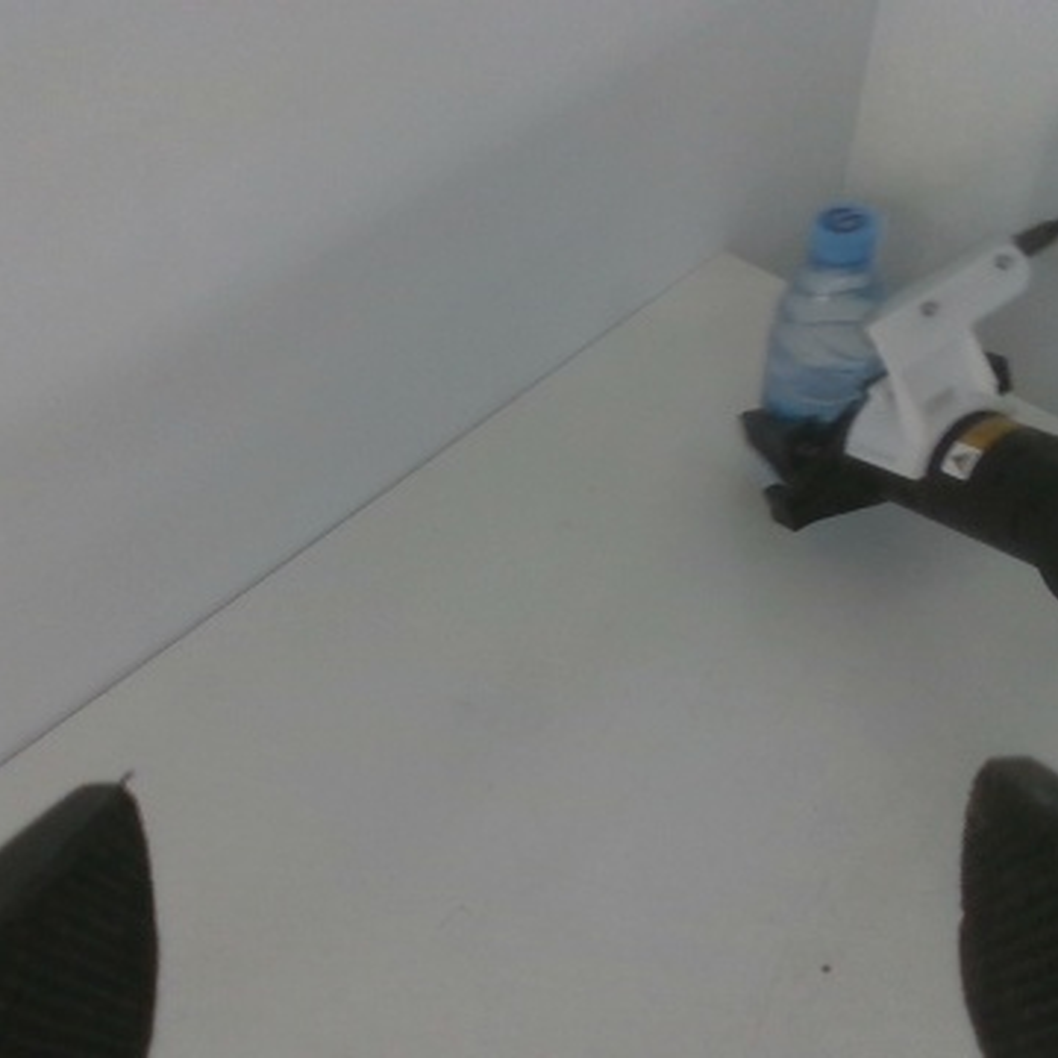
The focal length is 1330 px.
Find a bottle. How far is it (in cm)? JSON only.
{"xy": [821, 357], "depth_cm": 67.7}
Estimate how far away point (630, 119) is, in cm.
74.1
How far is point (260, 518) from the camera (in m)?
0.689
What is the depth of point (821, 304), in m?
0.669
